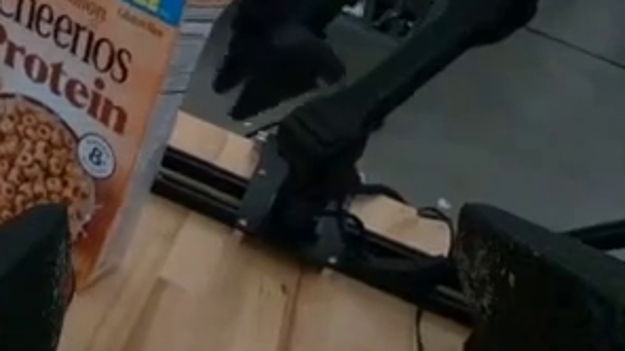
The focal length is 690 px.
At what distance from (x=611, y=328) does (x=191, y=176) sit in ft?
2.510

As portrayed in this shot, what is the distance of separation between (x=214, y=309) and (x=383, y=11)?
2916 mm

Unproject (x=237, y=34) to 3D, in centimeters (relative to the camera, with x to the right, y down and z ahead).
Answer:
(-7.0, -13.0, 62.4)

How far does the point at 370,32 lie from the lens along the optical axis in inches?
133.73

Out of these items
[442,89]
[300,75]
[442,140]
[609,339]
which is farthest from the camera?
[442,89]

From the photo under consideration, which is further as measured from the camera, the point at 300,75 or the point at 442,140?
the point at 442,140

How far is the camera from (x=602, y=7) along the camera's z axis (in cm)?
564.0

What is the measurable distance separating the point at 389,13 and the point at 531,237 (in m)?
3.422

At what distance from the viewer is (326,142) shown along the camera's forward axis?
0.709 meters

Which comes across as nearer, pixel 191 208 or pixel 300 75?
pixel 300 75

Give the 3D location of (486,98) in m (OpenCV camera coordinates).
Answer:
(0.878, -0.404, 3.649)

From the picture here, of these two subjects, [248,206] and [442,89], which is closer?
[248,206]

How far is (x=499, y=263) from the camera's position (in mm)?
101

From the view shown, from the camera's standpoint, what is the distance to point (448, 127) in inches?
126.79

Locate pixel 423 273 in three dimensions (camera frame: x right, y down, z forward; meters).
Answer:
(0.119, 0.107, 0.796)

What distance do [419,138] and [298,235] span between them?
230.7 cm

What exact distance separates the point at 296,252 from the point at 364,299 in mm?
90

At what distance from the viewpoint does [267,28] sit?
587 millimetres

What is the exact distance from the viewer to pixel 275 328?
0.701 meters

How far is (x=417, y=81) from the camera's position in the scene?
748 millimetres

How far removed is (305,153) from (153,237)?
0.187 meters

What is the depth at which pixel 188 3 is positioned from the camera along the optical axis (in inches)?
19.48

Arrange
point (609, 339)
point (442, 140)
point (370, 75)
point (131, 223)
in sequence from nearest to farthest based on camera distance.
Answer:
point (609, 339), point (131, 223), point (370, 75), point (442, 140)
